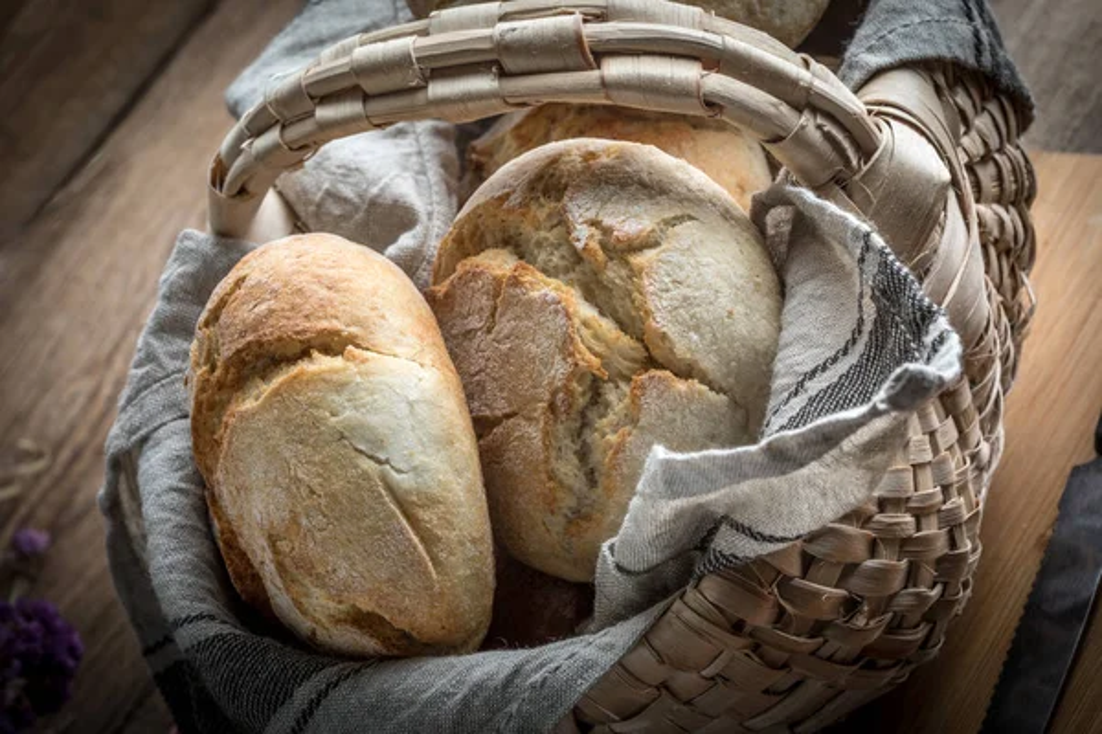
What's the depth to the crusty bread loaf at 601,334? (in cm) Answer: ~52.9 cm
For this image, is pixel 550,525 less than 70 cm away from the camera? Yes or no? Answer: yes
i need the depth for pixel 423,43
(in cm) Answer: ~51.9 cm
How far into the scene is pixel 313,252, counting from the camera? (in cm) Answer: ~54.3 cm
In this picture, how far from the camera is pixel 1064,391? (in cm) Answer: ~61.7 cm
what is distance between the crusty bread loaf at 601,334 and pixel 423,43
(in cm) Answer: ~10.0 cm
